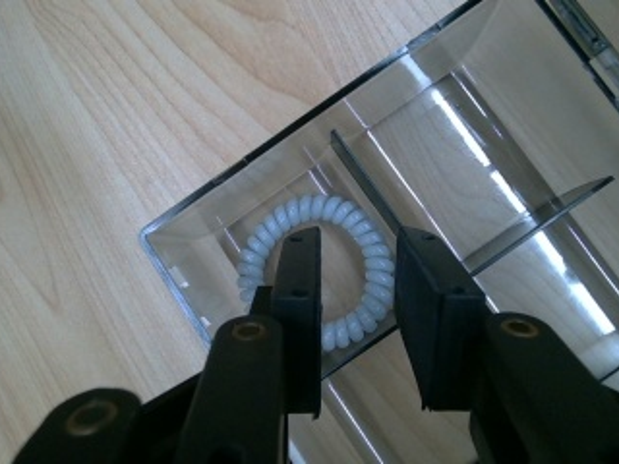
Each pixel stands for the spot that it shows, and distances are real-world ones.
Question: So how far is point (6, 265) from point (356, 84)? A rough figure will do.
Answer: about 15 centimetres

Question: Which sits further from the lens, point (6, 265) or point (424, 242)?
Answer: point (6, 265)

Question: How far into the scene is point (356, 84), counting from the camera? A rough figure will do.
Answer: about 11 centimetres

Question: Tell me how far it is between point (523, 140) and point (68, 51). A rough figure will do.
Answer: about 18 centimetres

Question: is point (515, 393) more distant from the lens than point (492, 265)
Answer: no

